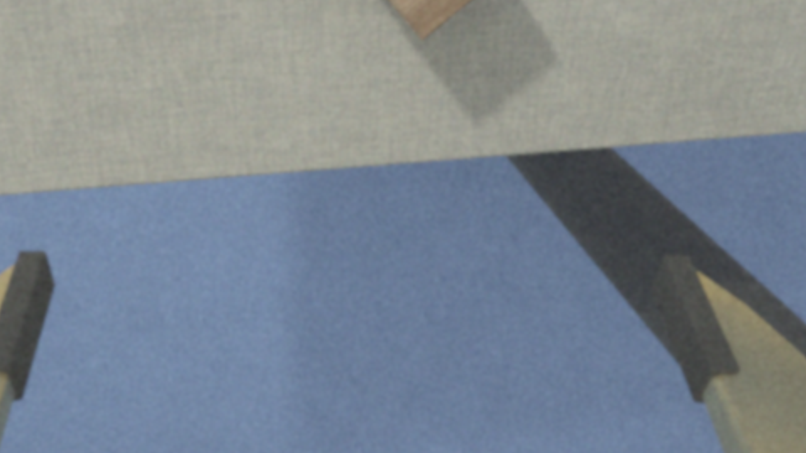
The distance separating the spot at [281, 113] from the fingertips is 0.220 meters.
